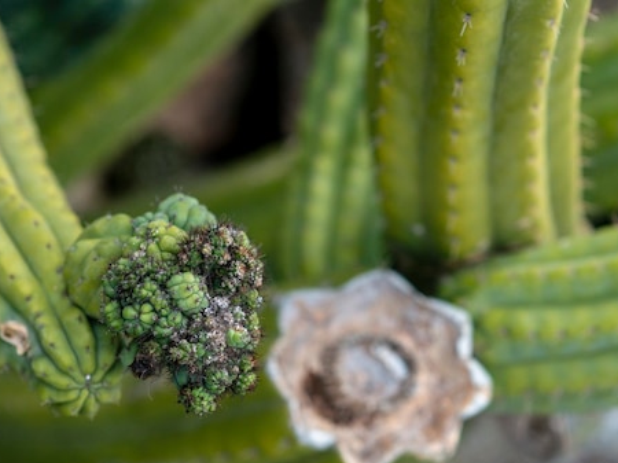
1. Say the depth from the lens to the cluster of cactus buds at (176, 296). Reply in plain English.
Its depth is about 46.3 centimetres.
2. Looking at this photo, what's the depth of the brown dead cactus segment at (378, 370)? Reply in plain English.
61.9 centimetres or so.
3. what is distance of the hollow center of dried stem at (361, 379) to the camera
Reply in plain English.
Its depth is about 61.6 centimetres.
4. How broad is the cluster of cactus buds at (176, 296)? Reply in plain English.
Probably around 6.8 centimetres.
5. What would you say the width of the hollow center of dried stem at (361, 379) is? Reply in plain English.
Best guess: 4.2 centimetres.
